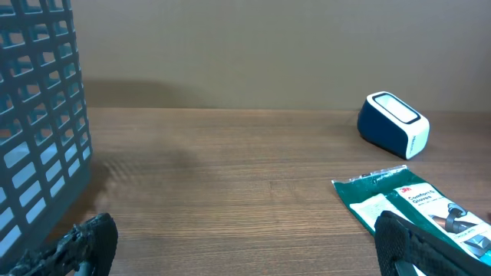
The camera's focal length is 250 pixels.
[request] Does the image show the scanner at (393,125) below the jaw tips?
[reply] no
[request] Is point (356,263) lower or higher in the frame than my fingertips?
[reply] lower
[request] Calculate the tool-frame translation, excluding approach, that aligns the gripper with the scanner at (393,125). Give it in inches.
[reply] right: 10.5; down: 4.0
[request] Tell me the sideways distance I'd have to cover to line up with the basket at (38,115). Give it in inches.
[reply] left: 8.2
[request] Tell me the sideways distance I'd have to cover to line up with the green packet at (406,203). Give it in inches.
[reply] right: 8.4
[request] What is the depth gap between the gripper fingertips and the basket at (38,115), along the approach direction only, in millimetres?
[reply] 162
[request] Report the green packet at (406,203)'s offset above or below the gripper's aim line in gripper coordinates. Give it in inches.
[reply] down: 5.9
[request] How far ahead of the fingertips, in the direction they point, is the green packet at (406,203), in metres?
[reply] 0.188
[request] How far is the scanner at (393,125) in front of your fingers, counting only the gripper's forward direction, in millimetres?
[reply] 343
